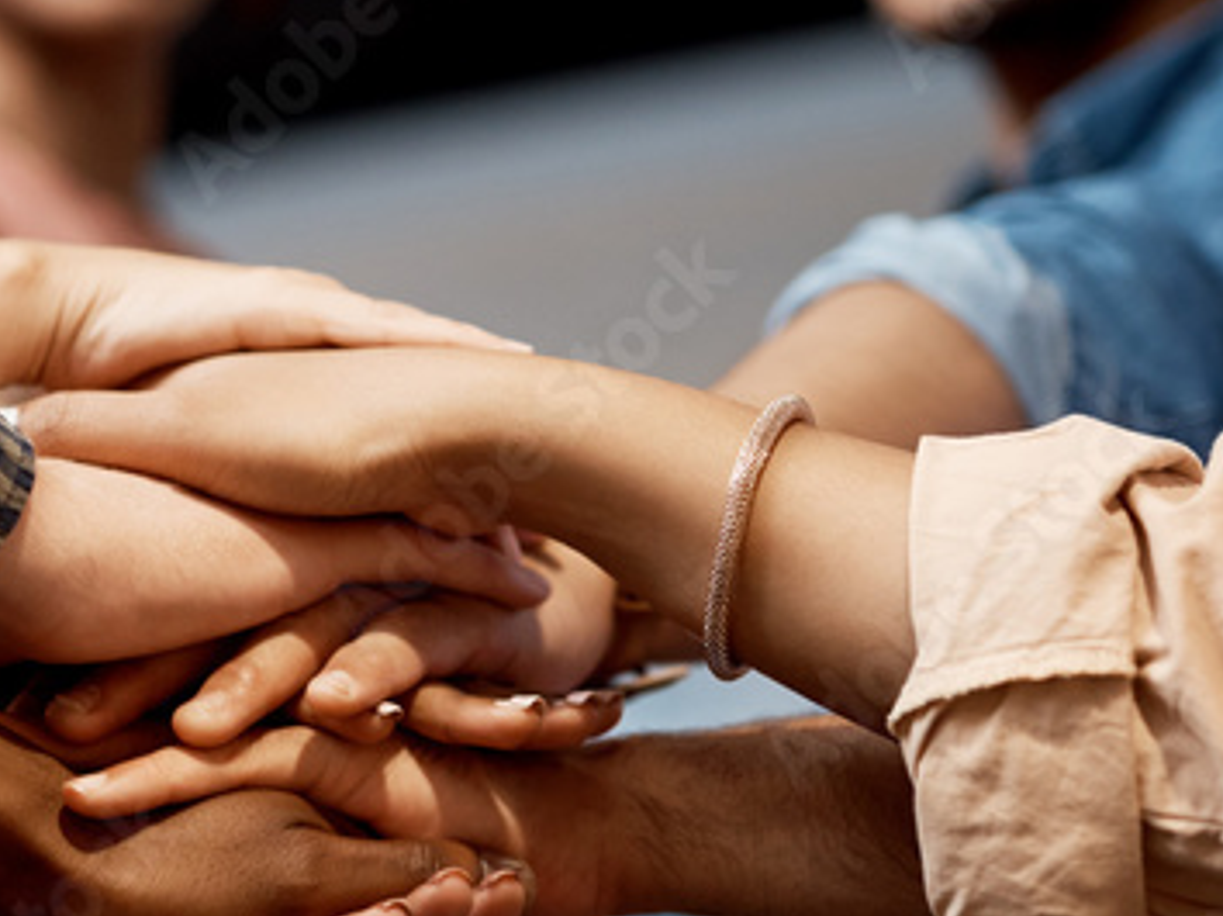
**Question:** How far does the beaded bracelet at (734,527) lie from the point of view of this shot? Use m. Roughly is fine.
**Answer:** 1.2 meters

